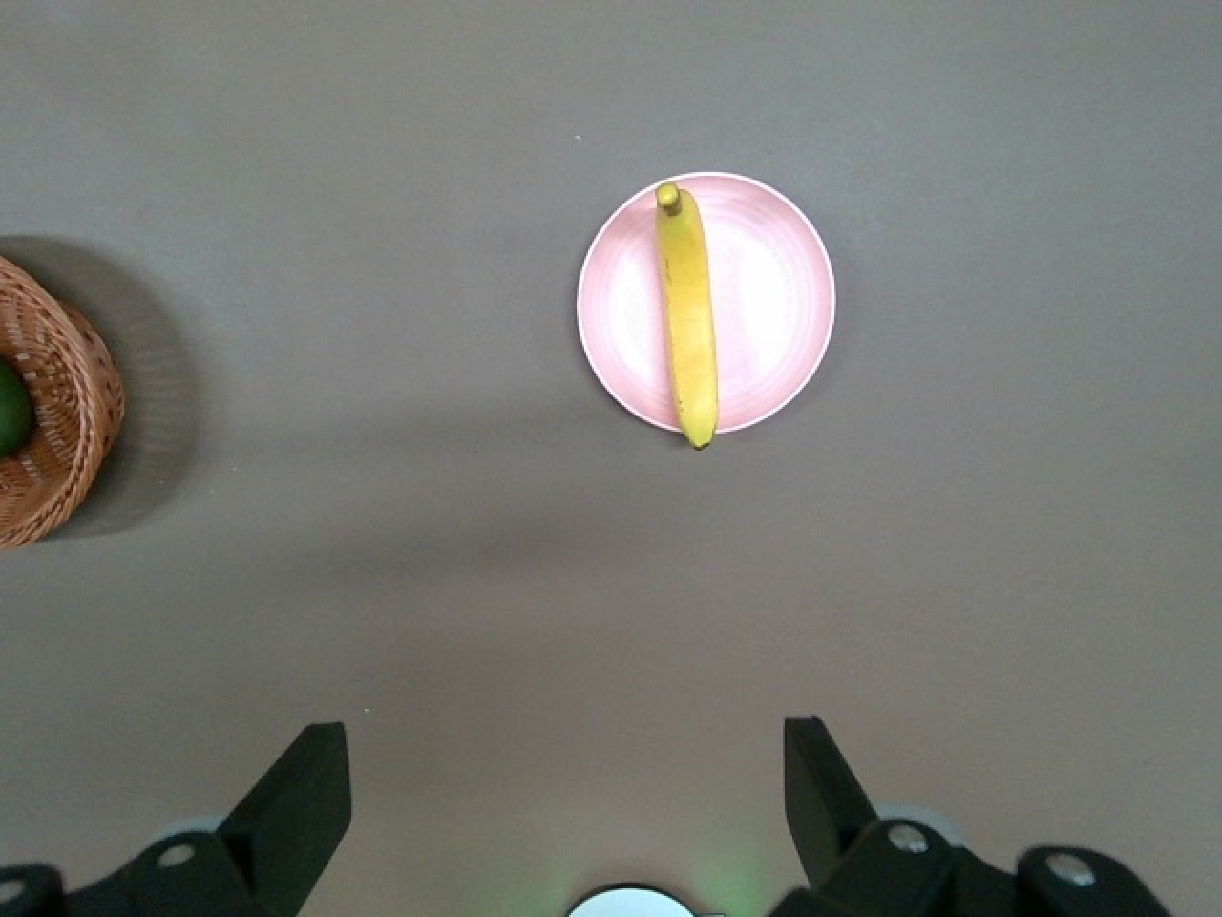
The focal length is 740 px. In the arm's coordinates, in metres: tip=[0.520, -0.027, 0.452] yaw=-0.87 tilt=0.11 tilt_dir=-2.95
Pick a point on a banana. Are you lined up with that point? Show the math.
Banana: at (680, 230)
Spot straight below the gripper: (625, 419)
Offset right in the image ~ 0.040 m
Offset up in the image ~ 0.143 m
Image right, in the arm's axes = (cos(yaw), sin(yaw)) = (cos(-0.87), sin(-0.87)) = (0.645, -0.764)
Image up, in the arm's axes = (-sin(yaw), cos(yaw)) = (0.764, 0.645)
Move = offset right * image right + offset up * image up = 0.040 * (0.645, -0.764) + 0.143 * (0.764, 0.645) = (0.135, 0.062) m
Target = tip + move = (0.520, -0.027) + (0.135, 0.062) = (0.655, 0.035) m
Distance to move = sqrt(0.135**2 + 0.062**2) = 0.149 m
Lined up (within 0.02 m)? 0.149 >= 0.02, so no
